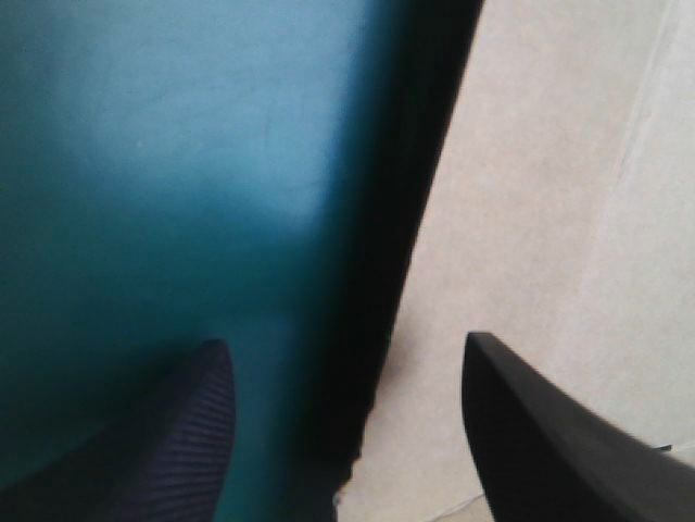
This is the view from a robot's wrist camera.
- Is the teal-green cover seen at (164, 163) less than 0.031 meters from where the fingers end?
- No
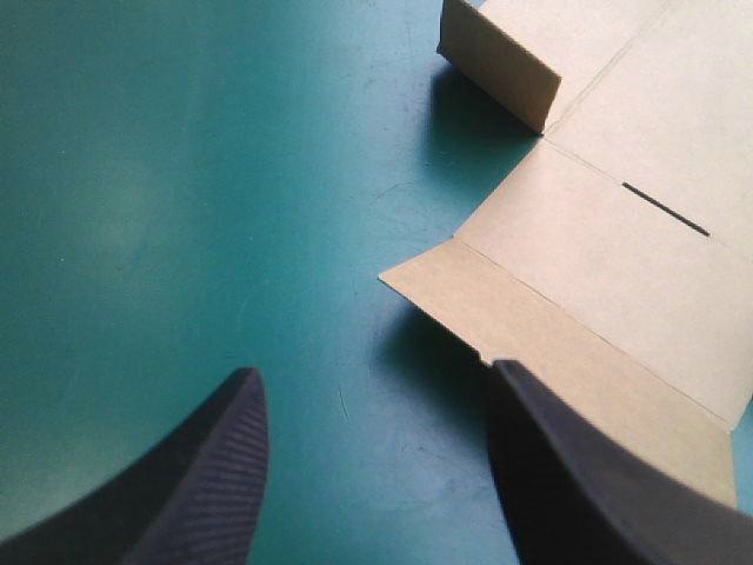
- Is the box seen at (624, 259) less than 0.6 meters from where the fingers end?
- Yes
